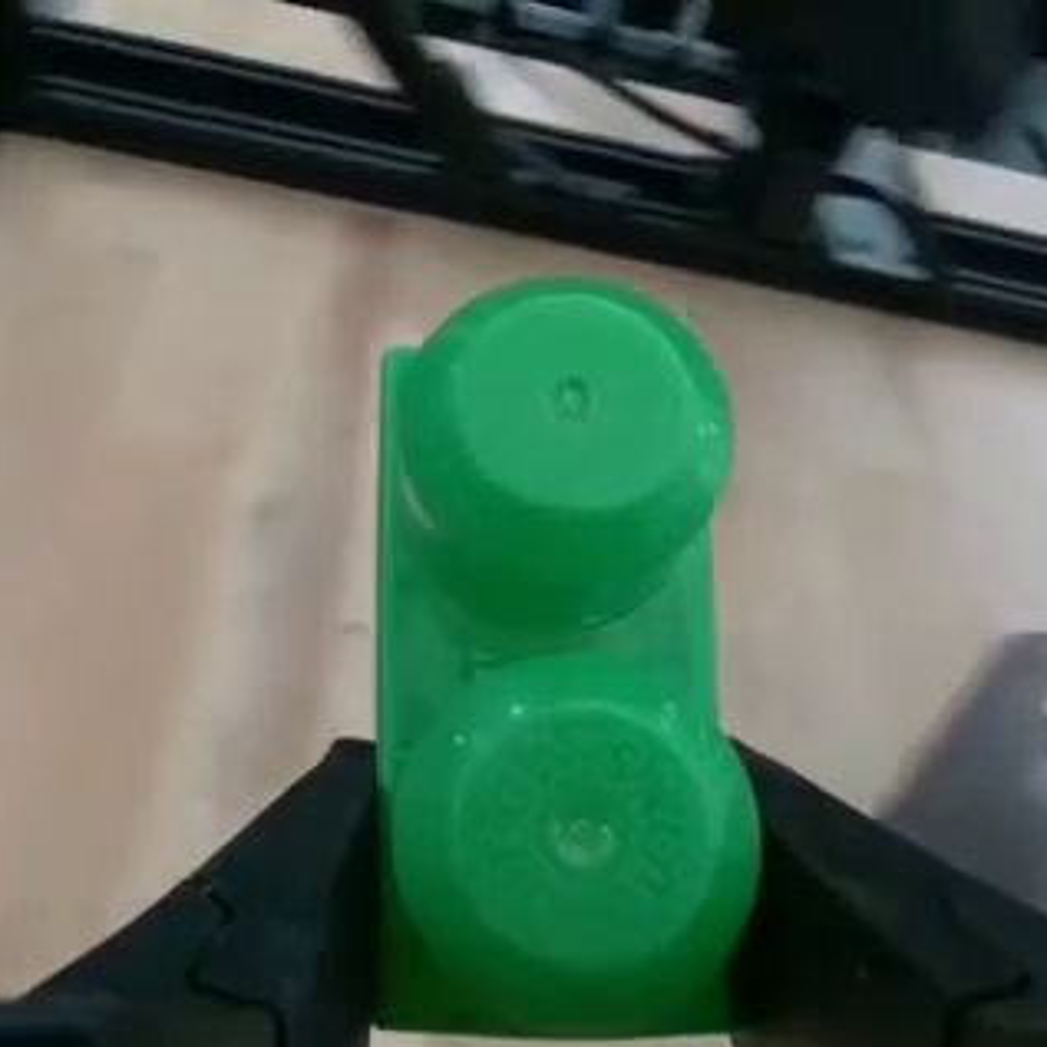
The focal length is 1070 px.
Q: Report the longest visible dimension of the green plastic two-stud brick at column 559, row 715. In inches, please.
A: About 2.2 inches.
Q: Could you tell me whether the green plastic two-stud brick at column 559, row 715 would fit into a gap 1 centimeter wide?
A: no
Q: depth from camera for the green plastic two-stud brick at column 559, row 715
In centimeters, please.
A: Roughly 7.7 centimeters from the viewpoint.
